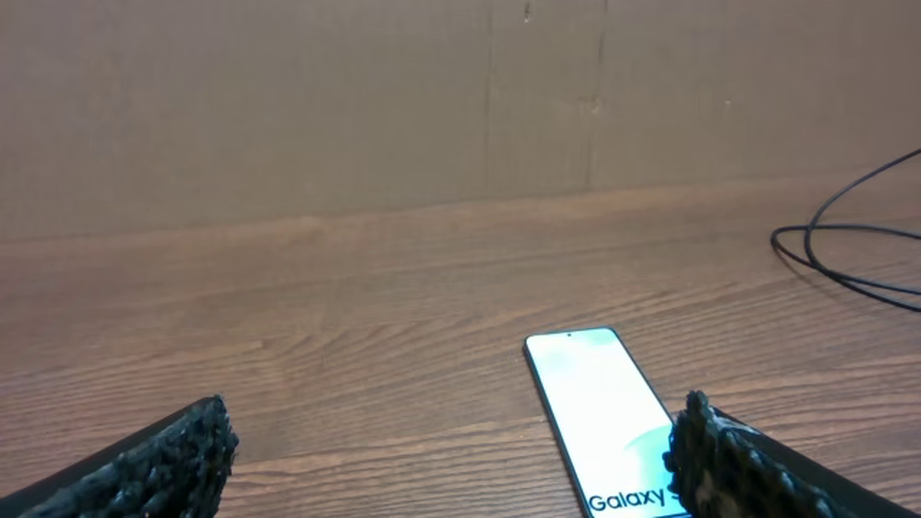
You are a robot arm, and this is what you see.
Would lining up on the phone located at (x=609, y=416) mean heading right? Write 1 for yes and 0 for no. 1
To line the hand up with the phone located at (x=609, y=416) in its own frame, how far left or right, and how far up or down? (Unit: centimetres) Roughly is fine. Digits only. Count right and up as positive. [10, -15]
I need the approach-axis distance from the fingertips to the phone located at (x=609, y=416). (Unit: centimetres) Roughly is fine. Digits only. 16
